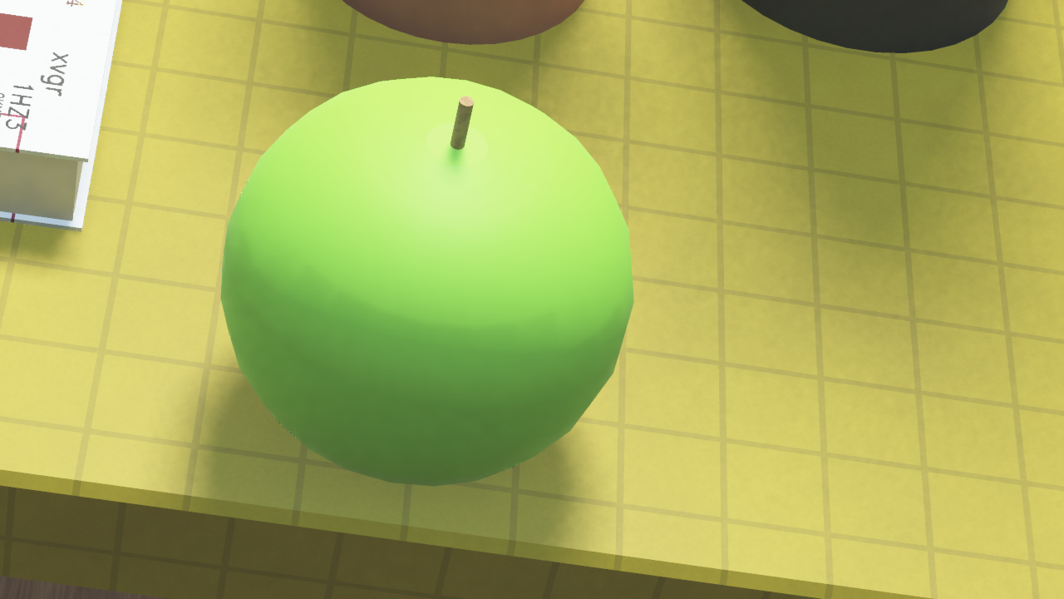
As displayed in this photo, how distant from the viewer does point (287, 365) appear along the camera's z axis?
0.498m

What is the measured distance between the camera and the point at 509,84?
612mm

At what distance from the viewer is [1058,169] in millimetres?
624

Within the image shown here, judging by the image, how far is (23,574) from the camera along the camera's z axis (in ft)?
1.763

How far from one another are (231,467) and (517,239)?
0.076 metres

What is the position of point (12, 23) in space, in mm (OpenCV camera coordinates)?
(-101, -54, 569)

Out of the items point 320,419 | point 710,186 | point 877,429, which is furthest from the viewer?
point 710,186

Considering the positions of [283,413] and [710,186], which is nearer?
[283,413]

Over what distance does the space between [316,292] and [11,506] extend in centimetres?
7.6

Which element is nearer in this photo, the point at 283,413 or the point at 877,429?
the point at 283,413

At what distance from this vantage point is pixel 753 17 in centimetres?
64.1

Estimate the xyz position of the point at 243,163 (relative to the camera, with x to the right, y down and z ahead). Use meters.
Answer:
(-0.057, -0.027, 0.582)

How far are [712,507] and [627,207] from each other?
7.8 cm

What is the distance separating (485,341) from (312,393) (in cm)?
3.2

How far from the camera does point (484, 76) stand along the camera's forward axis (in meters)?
0.612

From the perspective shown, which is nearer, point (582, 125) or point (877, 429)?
point (877, 429)

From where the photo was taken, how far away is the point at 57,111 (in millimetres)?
555

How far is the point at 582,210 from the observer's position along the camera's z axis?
1.644 ft

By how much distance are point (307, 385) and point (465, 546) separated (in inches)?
1.98

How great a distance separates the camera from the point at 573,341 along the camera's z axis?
498 mm

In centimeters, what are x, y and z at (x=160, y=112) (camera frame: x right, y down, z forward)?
(-7.5, -3.8, 58.8)

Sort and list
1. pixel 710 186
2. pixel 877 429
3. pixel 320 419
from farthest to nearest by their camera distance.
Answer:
pixel 710 186
pixel 877 429
pixel 320 419

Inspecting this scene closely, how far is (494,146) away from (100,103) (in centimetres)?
11.8
